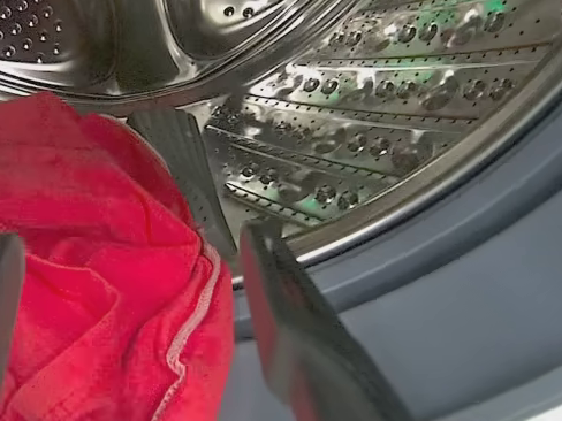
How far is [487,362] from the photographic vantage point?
0.196m

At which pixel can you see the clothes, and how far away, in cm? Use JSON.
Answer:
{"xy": [67, 259], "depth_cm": 19.2}

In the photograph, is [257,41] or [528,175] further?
[257,41]

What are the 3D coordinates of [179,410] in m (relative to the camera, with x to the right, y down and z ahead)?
(-0.032, 0.062, 0.179)

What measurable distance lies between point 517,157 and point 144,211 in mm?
134

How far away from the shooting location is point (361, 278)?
22.4 cm

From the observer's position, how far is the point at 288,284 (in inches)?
3.48

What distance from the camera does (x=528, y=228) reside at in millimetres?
201

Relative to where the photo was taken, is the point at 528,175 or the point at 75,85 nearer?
the point at 528,175

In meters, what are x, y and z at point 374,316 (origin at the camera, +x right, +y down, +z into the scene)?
(0.032, 0.037, 0.217)

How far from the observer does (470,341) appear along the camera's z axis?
0.200m

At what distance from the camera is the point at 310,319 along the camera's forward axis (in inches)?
3.23

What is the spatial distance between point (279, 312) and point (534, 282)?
0.136 meters

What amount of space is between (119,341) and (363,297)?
91mm

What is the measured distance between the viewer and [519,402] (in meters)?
0.190

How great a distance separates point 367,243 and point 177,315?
0.079m

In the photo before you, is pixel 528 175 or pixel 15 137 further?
pixel 15 137

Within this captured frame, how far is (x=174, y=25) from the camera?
0.418 metres
